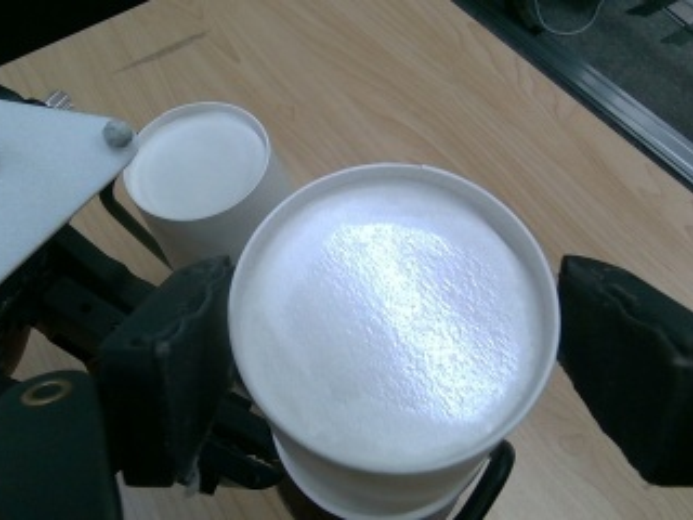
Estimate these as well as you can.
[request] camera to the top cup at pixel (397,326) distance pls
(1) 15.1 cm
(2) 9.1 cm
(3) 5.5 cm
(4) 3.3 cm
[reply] 2
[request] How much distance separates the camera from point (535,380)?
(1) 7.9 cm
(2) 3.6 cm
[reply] 1
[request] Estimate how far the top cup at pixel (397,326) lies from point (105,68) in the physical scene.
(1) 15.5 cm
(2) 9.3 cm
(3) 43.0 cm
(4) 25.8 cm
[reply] 3
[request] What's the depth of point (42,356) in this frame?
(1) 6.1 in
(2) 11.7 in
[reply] 2
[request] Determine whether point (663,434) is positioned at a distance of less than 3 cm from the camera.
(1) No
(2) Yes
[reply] 1
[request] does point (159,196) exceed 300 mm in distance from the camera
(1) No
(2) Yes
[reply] 1
